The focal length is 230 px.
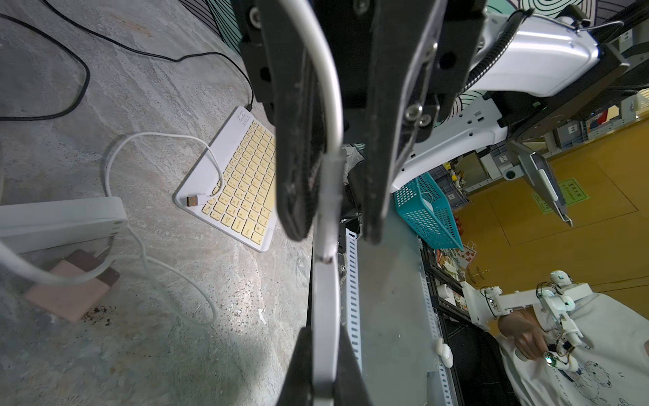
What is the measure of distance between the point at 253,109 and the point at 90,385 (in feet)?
1.46

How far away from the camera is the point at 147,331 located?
0.23 m

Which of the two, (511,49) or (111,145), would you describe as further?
(111,145)

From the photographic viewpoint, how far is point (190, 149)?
34.6 cm

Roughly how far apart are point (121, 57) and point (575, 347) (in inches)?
49.27

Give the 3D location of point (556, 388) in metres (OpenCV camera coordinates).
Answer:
(0.711, 0.509, 0.680)

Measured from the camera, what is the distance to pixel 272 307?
340 mm

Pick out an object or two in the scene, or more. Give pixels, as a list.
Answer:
- plug (330, 190)
- cable (327, 73)

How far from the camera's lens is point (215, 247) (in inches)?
12.45

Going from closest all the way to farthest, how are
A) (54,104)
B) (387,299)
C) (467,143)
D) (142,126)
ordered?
1. (54,104)
2. (142,126)
3. (467,143)
4. (387,299)

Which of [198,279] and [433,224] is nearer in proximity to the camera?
[198,279]

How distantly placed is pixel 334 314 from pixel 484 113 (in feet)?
1.33

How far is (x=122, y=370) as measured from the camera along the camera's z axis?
0.21 metres

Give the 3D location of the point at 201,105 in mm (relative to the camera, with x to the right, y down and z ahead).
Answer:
(-204, -164, 394)

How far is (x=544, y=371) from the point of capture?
709mm

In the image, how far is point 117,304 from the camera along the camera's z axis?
22.8 cm

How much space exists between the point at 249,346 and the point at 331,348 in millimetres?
277

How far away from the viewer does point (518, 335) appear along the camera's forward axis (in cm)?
74.6
